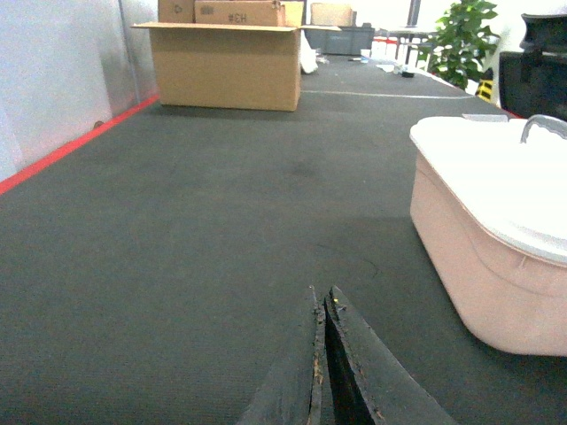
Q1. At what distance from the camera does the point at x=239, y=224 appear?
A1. 55.3 cm

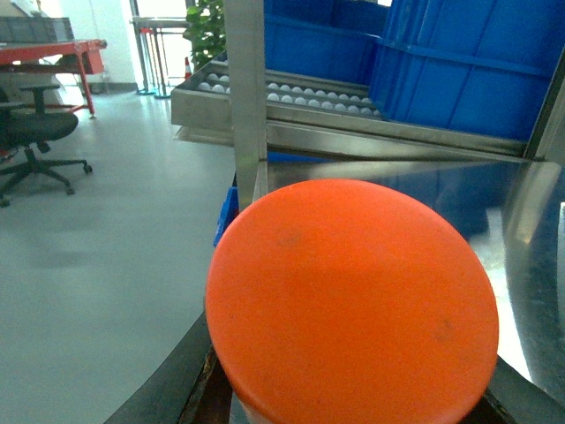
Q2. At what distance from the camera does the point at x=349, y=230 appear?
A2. 6.5 cm

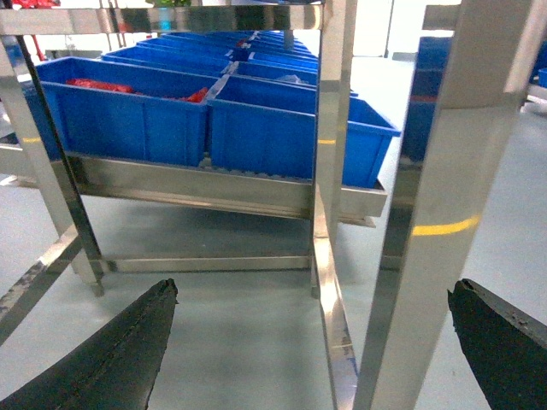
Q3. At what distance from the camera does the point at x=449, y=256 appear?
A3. 20.0 cm

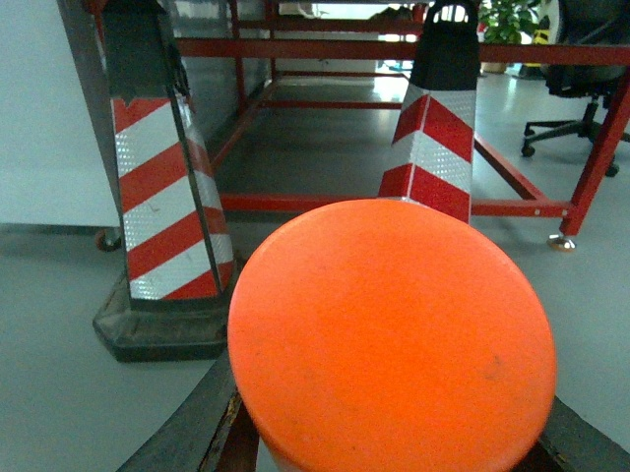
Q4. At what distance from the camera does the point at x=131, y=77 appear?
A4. 66.1 cm

